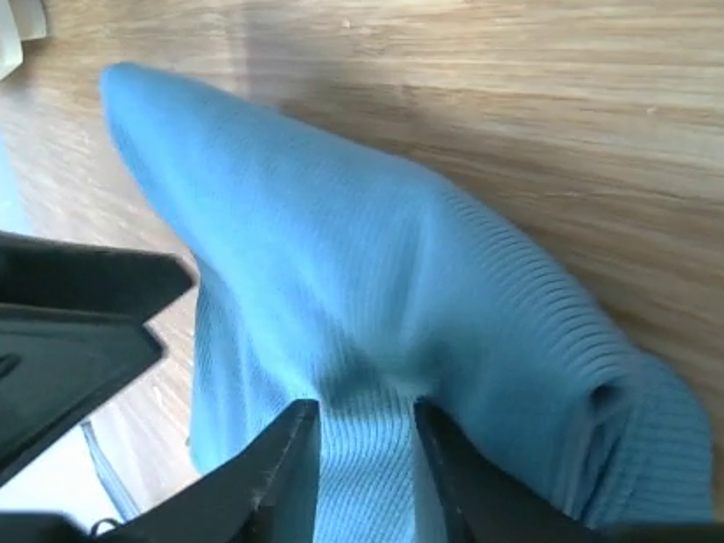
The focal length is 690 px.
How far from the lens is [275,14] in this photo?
0.175 metres

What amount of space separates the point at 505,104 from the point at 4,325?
13.4 cm

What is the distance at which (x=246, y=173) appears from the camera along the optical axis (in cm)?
13.7

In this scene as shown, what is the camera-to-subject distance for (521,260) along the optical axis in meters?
0.110

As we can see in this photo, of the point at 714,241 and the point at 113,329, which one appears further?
the point at 113,329

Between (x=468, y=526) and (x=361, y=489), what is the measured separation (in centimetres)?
7.9

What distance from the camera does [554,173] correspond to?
0.376ft

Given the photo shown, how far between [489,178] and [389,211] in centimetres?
2.1

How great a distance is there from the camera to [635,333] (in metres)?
0.109

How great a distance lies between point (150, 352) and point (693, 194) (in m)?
0.138

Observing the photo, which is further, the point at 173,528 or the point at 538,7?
the point at 538,7

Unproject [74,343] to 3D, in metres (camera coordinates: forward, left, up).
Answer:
(0.178, 0.074, -0.019)

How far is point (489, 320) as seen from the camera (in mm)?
110

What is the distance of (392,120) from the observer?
147mm

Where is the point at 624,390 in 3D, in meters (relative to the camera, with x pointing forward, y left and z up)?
(0.097, -0.038, -0.017)

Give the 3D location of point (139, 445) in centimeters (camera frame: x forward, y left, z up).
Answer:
(53.2, 17.4, -13.7)

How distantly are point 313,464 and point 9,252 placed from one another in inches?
5.50

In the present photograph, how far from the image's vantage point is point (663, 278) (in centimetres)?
10.2

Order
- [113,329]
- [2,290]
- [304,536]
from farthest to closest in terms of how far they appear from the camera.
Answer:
[2,290] → [113,329] → [304,536]

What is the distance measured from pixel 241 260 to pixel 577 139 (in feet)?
0.243

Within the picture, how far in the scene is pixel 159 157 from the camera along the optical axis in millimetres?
156

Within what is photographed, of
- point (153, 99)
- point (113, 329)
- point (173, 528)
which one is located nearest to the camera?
point (173, 528)

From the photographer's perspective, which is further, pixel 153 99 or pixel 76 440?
pixel 76 440
